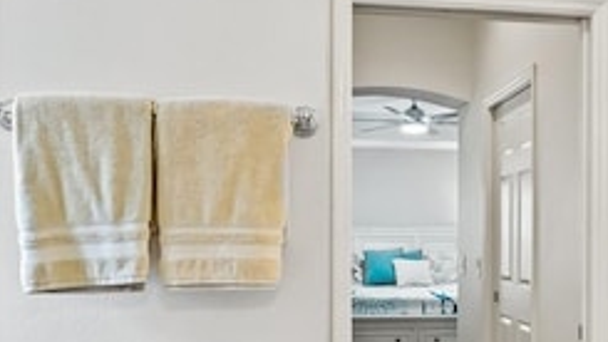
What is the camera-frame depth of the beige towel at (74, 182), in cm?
154.1
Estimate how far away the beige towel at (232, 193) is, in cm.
158.3
